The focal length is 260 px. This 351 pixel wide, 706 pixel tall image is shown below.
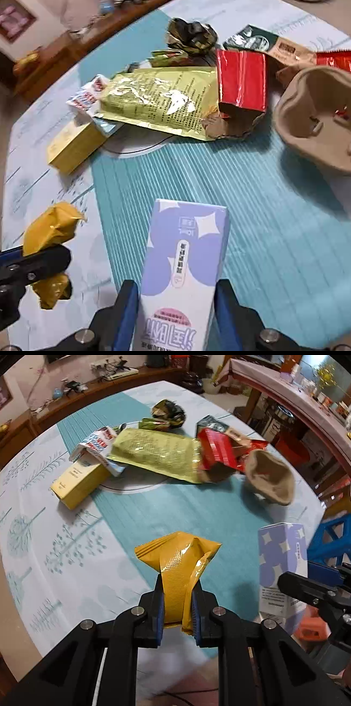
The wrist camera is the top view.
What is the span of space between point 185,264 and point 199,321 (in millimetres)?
28

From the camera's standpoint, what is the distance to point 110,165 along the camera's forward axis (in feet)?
1.063

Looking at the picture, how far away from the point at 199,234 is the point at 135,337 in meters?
0.062

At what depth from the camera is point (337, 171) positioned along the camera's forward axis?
16.6 centimetres

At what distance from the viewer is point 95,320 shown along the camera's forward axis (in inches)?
3.26

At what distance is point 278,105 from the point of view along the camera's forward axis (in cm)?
20.7

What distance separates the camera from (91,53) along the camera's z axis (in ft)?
1.786

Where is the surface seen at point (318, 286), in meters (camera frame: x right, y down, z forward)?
(0.112, 0.081, 0.165)

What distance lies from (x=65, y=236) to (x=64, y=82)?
0.508 metres

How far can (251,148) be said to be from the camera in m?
0.248

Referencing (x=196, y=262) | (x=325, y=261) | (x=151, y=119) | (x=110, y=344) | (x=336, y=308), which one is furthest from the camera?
(x=151, y=119)

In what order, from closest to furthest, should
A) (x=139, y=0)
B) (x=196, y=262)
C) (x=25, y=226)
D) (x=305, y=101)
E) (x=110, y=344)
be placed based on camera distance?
(x=110, y=344) < (x=196, y=262) < (x=305, y=101) < (x=25, y=226) < (x=139, y=0)

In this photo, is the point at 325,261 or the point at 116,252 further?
the point at 116,252

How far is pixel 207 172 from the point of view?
0.257 meters

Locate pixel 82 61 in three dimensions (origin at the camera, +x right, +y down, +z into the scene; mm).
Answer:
(-216, -278, 546)

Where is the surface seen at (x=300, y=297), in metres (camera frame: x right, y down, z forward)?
(0.098, 0.090, 0.167)

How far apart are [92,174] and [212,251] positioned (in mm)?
260

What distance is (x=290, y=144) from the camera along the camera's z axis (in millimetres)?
190

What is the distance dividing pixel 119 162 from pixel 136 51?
25.5 centimetres

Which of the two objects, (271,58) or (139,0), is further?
(139,0)

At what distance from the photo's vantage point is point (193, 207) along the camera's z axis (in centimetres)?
12.0

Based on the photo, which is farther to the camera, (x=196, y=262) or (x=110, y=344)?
(x=196, y=262)

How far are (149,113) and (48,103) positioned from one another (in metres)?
0.364
